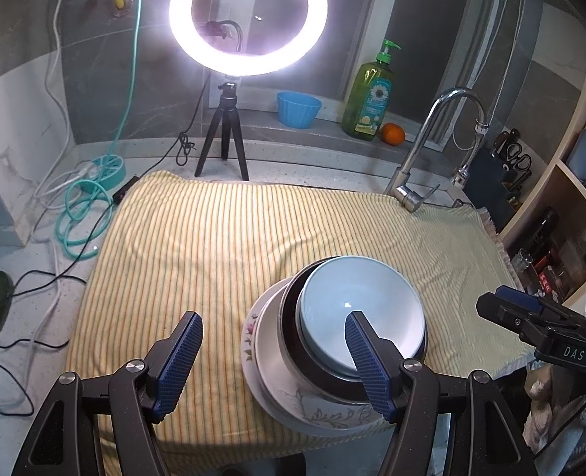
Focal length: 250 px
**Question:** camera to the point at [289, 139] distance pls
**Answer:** 58.1 centimeters or so.

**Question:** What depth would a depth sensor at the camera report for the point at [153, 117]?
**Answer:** Its depth is about 47.0 centimeters.

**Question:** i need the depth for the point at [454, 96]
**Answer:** Roughly 36.9 centimeters.

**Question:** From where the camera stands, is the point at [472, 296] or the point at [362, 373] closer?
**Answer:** The point at [362, 373] sits closer.

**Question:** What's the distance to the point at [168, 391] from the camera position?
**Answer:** Somewhere near 6.6 centimeters.

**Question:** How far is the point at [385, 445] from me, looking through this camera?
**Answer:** Roughly 83.0 centimeters.

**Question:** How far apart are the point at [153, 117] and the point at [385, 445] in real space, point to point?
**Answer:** That's roughly 149.4 centimeters.

